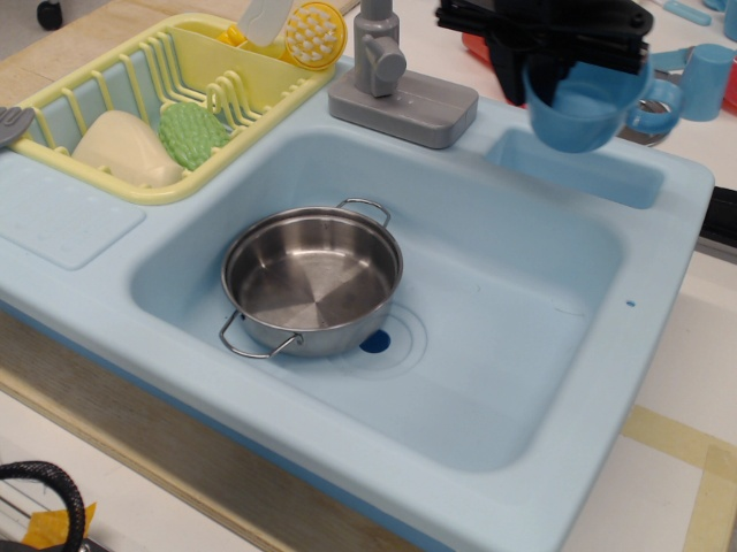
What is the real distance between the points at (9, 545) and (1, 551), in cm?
0.3
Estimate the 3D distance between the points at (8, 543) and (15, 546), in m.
0.003
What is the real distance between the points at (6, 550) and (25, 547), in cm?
0.7
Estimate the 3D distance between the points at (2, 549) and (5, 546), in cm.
0.1
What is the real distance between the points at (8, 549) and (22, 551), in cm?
0.5
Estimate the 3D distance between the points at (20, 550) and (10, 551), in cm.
0.3
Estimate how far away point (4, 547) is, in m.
0.258
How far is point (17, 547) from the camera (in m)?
0.258
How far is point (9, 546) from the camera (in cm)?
25.8
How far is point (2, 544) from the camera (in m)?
0.259
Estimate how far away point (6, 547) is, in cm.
25.8
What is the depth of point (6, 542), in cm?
26.0
